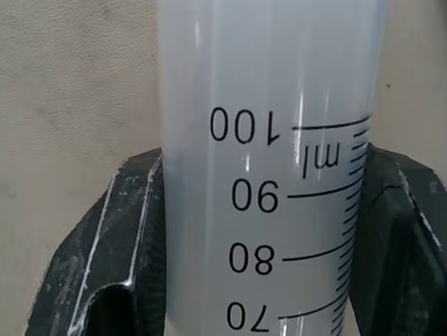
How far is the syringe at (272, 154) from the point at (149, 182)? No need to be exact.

20 mm.

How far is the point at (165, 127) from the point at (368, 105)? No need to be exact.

32 mm.

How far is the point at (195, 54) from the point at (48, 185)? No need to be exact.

64 mm.

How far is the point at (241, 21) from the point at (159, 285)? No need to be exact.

42 mm.

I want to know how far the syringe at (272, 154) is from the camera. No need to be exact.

73 mm.

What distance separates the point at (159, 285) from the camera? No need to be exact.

77 mm.

